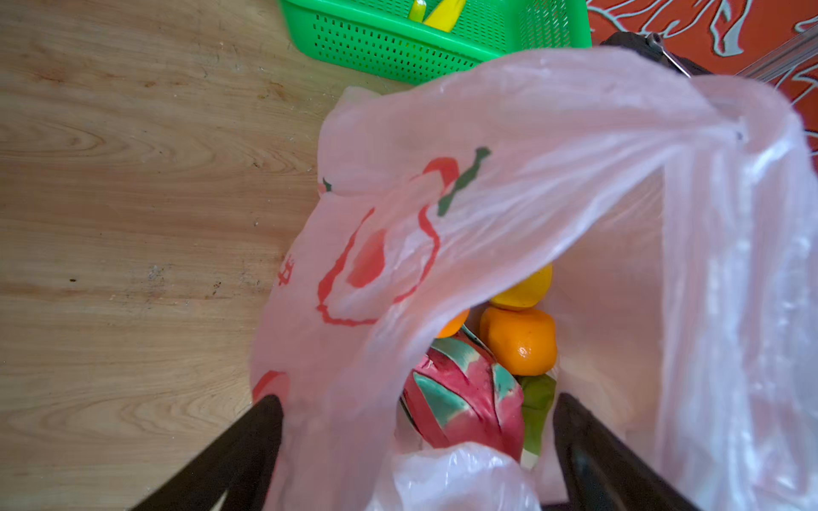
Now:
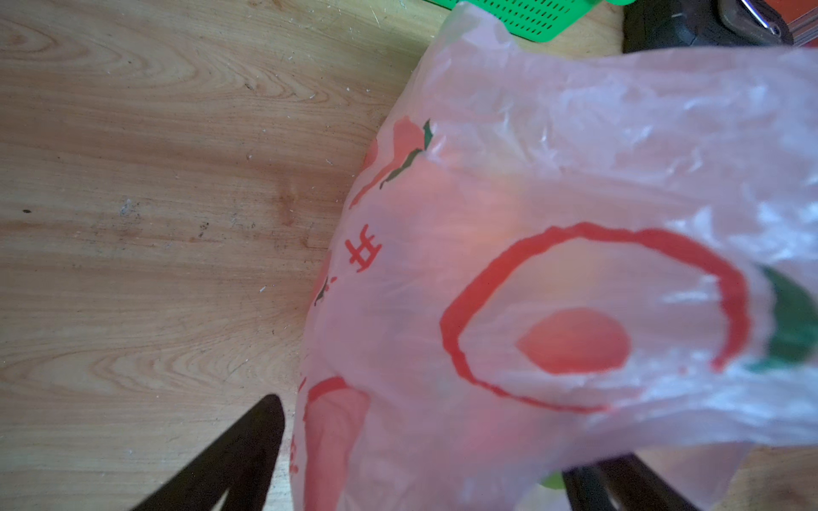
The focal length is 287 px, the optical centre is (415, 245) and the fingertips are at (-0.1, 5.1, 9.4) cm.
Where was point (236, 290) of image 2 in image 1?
[242, 339]
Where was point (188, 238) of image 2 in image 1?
[203, 296]
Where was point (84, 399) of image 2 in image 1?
[111, 441]
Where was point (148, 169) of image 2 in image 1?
[172, 239]
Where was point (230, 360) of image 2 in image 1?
[236, 402]
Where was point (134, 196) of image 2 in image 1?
[160, 262]
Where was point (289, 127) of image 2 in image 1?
[290, 196]
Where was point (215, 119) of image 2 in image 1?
[229, 194]
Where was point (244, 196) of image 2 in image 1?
[251, 257]
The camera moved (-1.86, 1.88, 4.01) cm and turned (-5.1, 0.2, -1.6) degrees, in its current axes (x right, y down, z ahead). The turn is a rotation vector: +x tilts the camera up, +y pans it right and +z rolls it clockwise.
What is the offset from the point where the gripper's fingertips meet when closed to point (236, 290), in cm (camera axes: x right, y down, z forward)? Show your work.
Same point in image 1: (242, 339)
Lens distortion: small, but non-square pixels can throw off triangulation
Depth by eye ≈ 21.4 cm
Right of the camera ≈ -13.4 cm
Down from the camera ≈ 3.1 cm
Offset = (right, down, depth) − fingertips = (-13.4, 3.1, 21.4) − (-0.1, 5.1, 9.4) = (-13.3, -2.0, 12.0) cm
Between the fingers? no
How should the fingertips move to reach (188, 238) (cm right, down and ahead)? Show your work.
Same point in image 1: (203, 296)
Lens distortion: small, but non-square pixels can throw off triangulation
Depth by eye ≈ 21.0 cm
Right of the camera = (x − centre x) × depth / focal length = (188 − 415) × 21.0 / 287 = -16.6 cm
Down from the camera = (y − centre y) × depth / focal length = (238 − 245) × 21.0 / 287 = -0.5 cm
Offset = (right, down, depth) − fingertips = (-16.6, -0.5, 21.0) − (-0.1, 5.1, 9.4) = (-16.5, -5.6, 11.6) cm
Between the fingers? no
